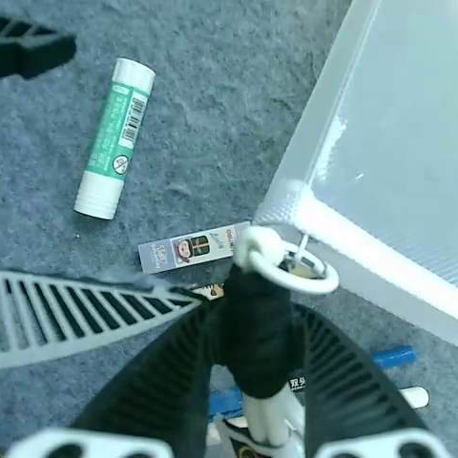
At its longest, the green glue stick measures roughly 8.3 centimetres.
